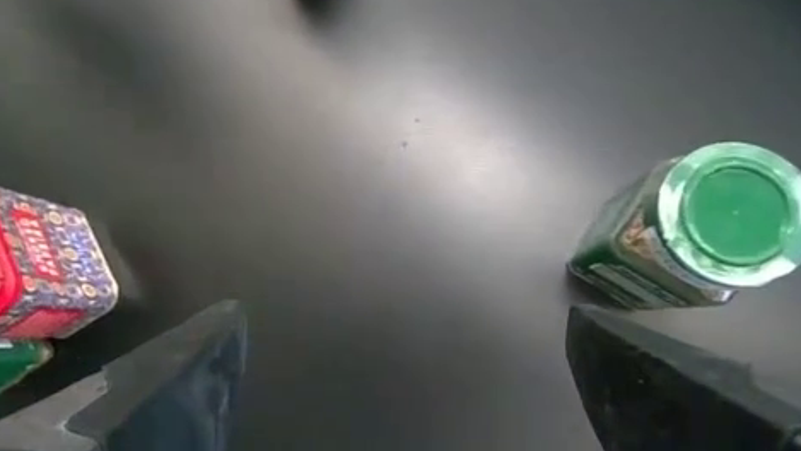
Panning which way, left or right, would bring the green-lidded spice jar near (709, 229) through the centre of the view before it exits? Right.
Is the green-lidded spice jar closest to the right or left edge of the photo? Right.
